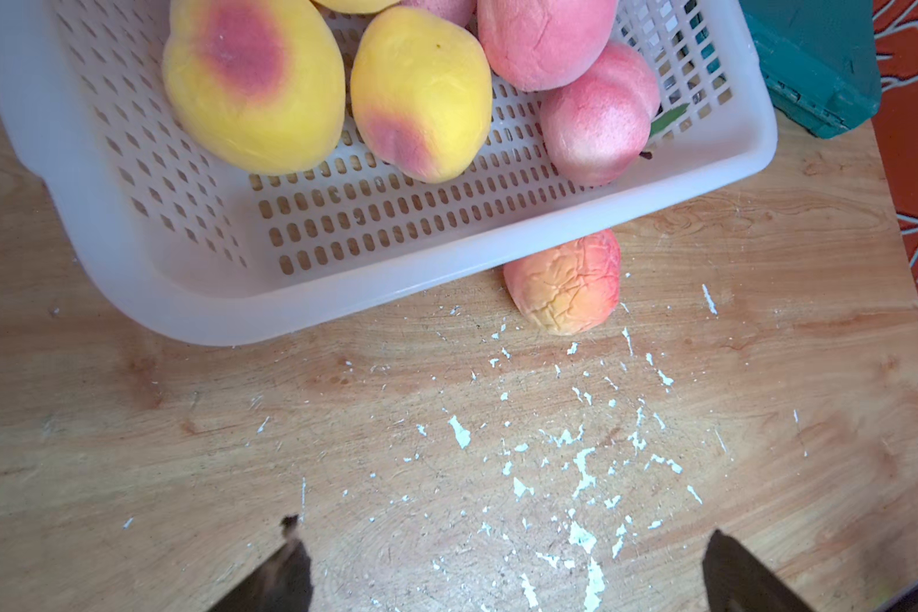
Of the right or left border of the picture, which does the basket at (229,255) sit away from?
right
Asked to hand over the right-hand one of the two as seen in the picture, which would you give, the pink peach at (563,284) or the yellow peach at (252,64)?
the pink peach
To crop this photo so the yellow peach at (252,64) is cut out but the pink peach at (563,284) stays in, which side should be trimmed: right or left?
left
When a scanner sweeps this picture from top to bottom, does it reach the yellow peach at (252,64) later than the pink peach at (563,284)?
no
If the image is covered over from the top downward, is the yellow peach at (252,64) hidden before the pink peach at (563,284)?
yes
